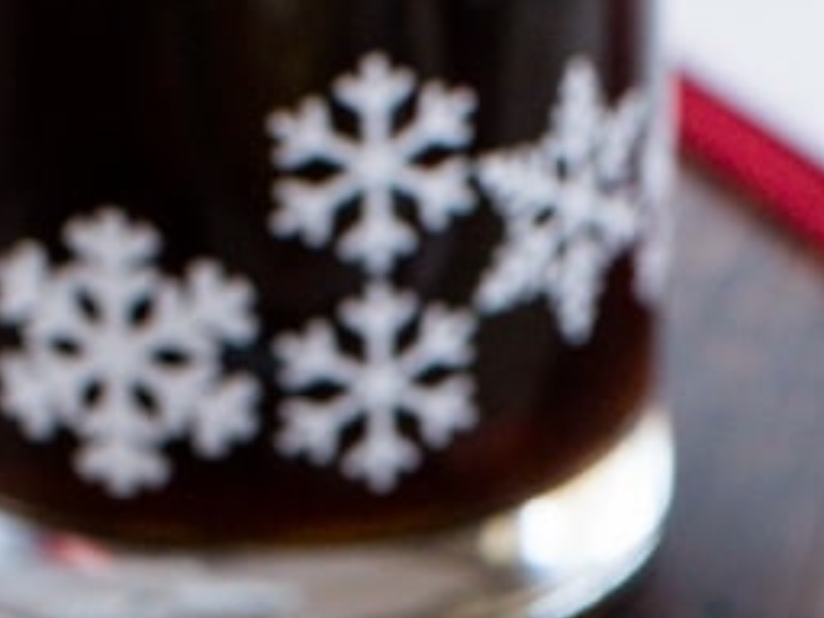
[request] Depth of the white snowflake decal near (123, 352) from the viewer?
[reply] I'd estimate 0.494 metres.
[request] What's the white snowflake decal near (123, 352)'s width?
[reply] About 0.028 metres, judging by the image.
